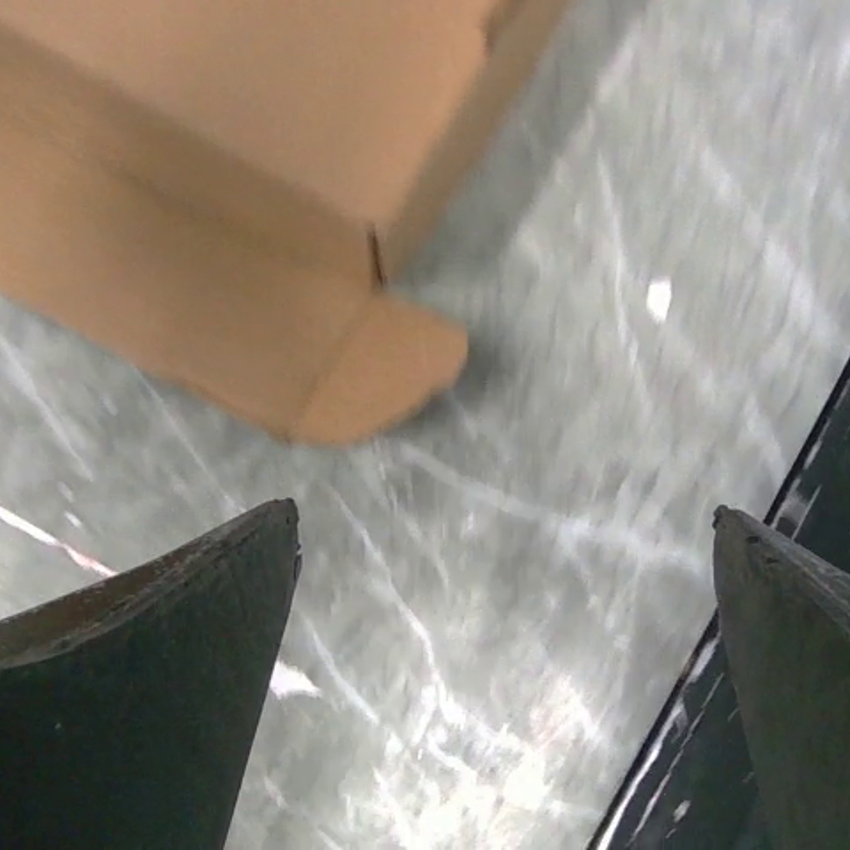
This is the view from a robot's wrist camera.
The fingertips would come level with the box @ (179,163) after a forward move of 4.3in.
The lateral offset of the box @ (179,163) from the gripper fingertips is 3.7in left.
